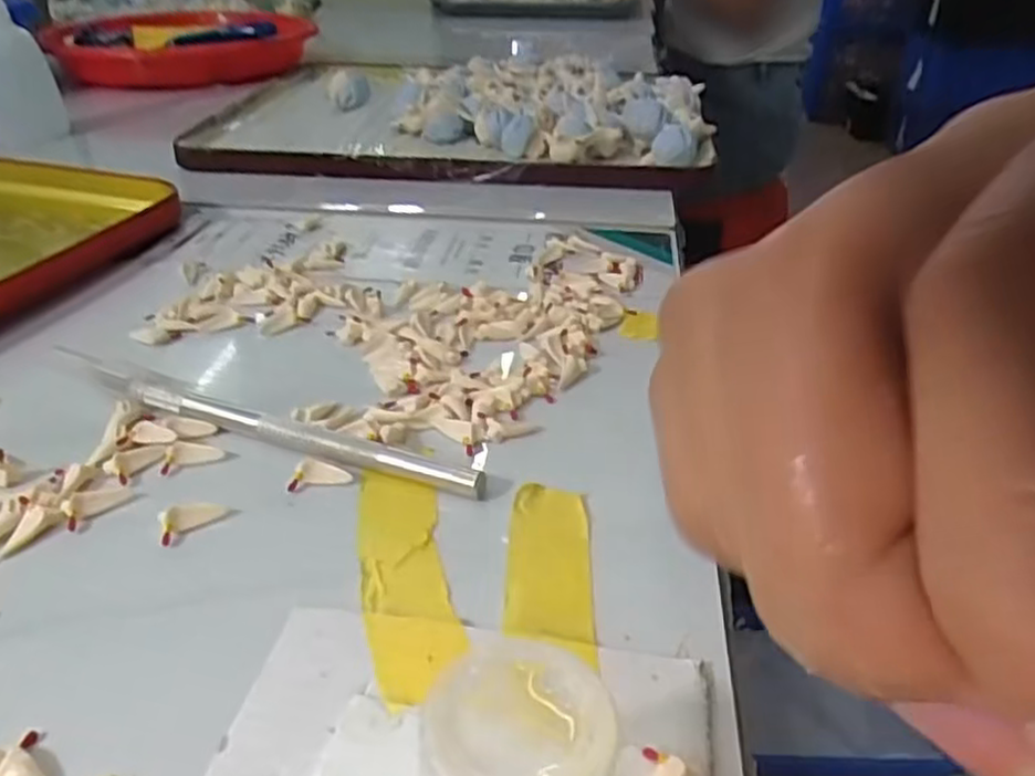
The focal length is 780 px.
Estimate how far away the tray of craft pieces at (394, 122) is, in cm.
50.8
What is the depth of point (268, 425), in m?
0.225
